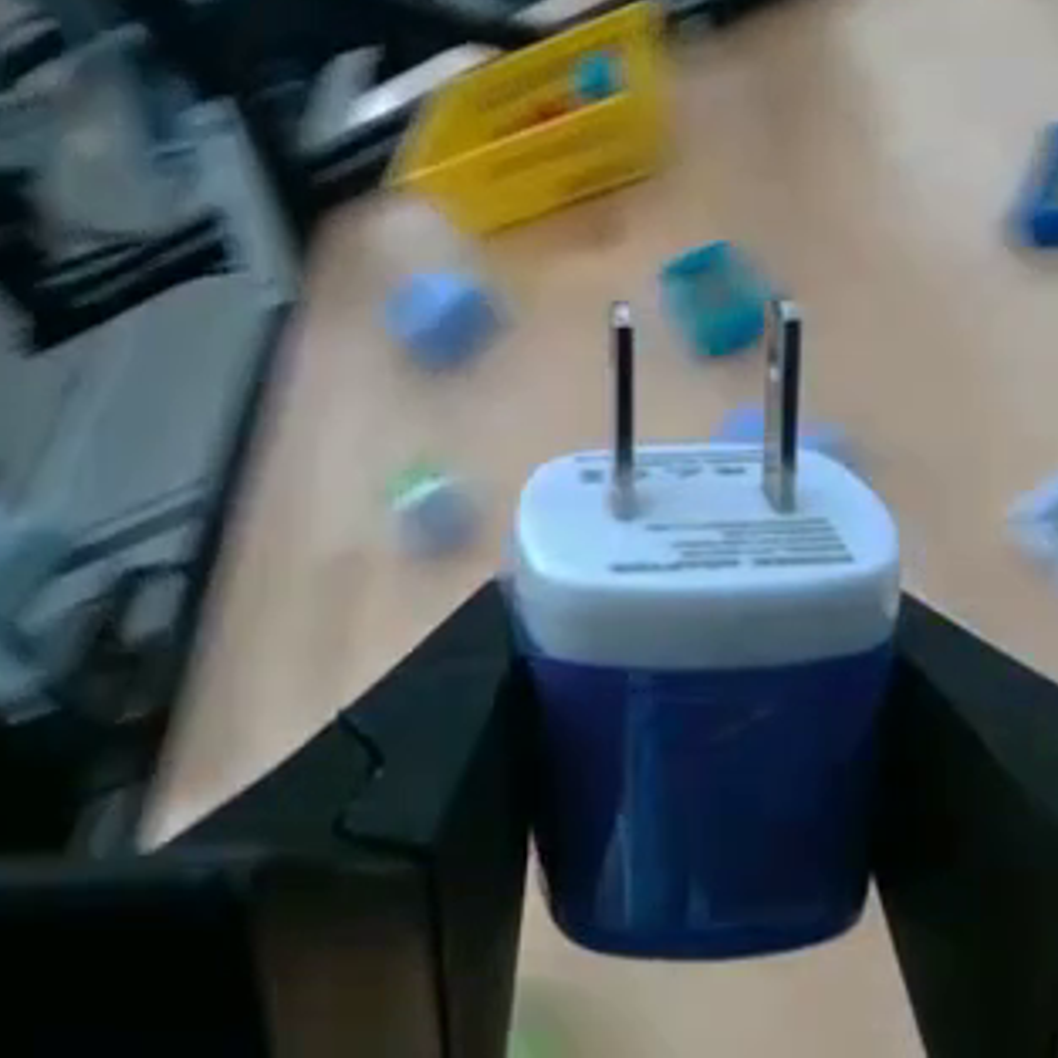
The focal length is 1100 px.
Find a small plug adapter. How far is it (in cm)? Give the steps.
Pixel: (701, 684)
Opposite edges: (515, 630), (894, 630)
Apparent span = 894 - 515 = 379 px
Actual span ≈ 2.9 cm
Distance from the camera = focal length × actual span / apparent span = 1100 × 2.9 / 379 = 8.4 cm
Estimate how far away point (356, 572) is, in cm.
49.9
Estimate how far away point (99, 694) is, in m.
0.50
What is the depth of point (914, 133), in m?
0.53
